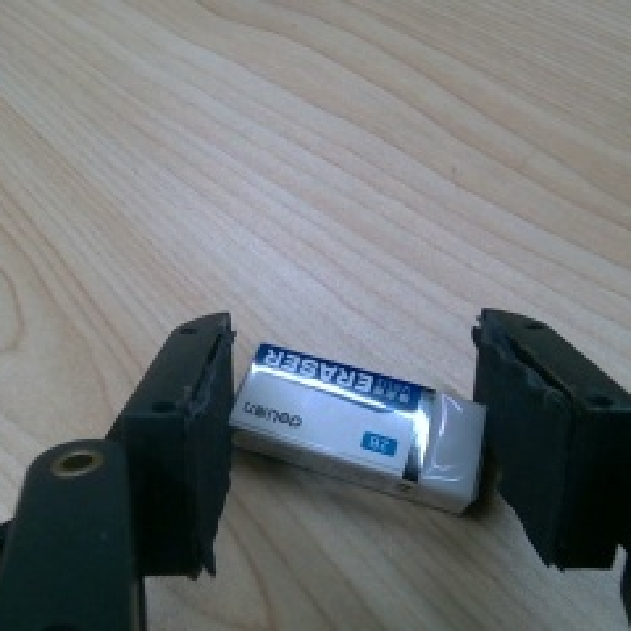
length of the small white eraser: 1.5in.
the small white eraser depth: 3.3in.
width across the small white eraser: 0.6in.
